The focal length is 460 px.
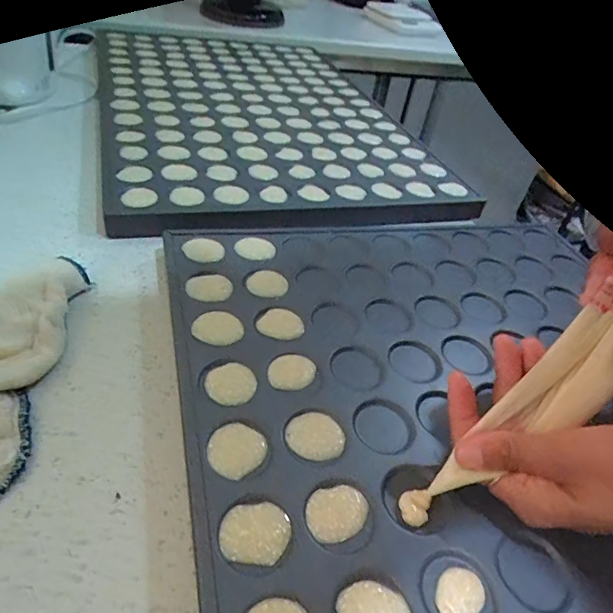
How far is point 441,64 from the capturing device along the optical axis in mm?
1205

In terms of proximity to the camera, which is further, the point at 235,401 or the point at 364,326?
the point at 364,326

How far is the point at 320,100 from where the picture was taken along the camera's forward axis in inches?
25.41

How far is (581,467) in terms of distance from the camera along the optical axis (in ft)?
0.68

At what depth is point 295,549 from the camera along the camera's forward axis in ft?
0.70

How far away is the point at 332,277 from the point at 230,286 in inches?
3.28

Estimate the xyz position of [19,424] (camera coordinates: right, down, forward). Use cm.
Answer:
(-15.9, 6.5, 25.5)

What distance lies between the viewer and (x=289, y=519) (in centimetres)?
22.4

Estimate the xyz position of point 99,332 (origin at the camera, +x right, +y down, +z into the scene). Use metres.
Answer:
(-0.143, 0.018, 0.320)

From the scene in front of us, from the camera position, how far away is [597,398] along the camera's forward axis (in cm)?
22.7

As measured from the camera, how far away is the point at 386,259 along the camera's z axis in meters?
0.40

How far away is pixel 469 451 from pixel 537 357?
5.9 cm

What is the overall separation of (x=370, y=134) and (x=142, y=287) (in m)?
0.38

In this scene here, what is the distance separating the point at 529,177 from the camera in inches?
58.60

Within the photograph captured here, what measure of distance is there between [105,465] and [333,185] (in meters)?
0.34

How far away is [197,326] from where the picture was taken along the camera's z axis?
305 millimetres

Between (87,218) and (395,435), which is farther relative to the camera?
(87,218)

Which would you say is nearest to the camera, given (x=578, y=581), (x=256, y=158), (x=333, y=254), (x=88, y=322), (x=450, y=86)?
(x=578, y=581)

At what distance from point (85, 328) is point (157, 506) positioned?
140 mm

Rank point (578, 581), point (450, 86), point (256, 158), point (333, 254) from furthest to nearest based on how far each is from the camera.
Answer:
point (450, 86) → point (256, 158) → point (333, 254) → point (578, 581)

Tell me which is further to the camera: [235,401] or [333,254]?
[333,254]

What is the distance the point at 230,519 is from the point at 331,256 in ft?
0.77

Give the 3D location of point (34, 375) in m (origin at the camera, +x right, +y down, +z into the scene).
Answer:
(-0.164, 0.042, 0.278)
